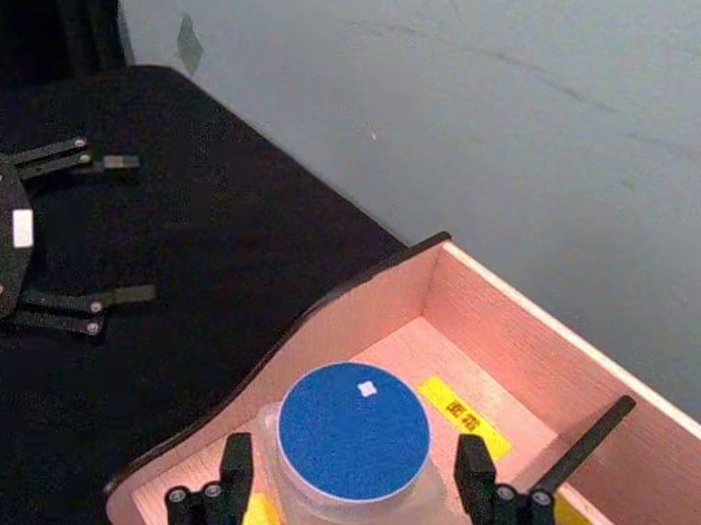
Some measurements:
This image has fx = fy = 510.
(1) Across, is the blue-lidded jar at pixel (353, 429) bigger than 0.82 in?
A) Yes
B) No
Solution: A
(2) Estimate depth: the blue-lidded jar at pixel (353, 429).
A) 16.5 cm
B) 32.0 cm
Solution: A
